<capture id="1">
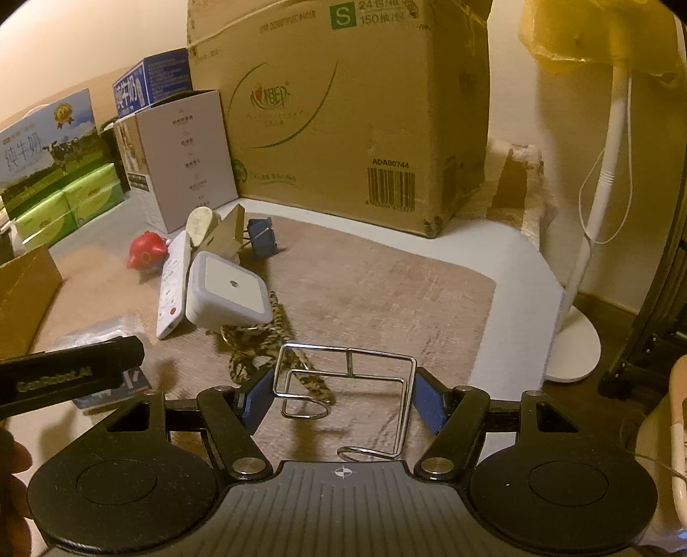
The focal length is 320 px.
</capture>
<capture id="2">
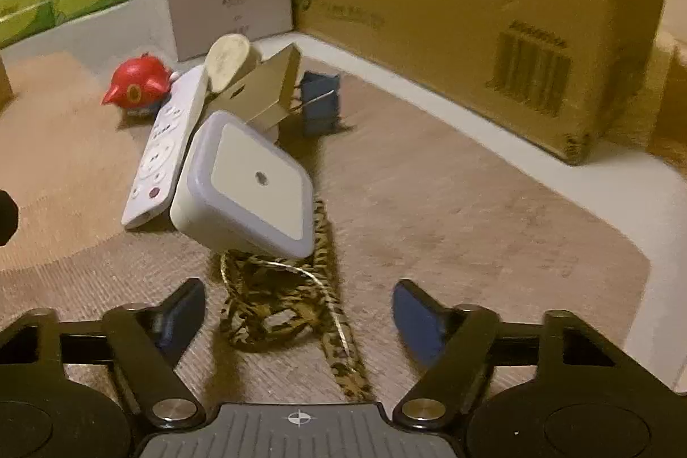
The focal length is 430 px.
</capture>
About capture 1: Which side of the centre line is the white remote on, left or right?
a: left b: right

a

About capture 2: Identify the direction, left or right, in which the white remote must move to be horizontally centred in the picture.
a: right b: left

a

